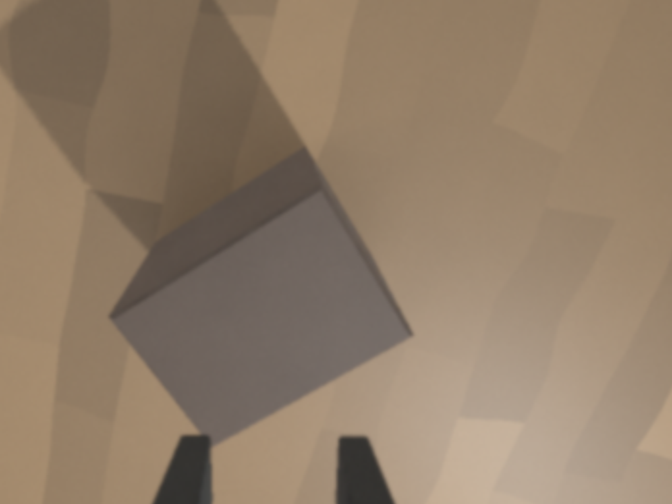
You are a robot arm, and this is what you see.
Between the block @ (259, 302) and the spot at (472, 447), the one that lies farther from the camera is the spot at (472, 447).
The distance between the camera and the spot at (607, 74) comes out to 23 cm.
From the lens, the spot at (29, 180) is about 22 cm away.
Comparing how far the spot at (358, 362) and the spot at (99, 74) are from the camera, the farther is the spot at (99, 74).
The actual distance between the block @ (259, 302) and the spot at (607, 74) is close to 15 cm.
